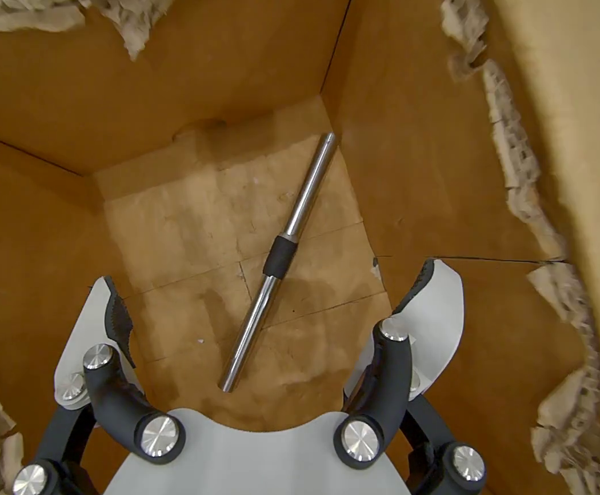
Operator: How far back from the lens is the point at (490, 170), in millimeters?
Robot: About 99 millimeters
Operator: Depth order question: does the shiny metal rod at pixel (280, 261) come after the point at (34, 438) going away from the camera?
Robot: Yes
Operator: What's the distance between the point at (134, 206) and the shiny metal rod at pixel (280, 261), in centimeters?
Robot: About 13.1 centimeters
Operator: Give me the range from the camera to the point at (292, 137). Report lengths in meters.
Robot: About 0.230 meters
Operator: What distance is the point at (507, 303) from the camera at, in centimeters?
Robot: About 11.0 centimeters
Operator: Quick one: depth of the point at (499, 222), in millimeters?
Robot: About 103 millimeters
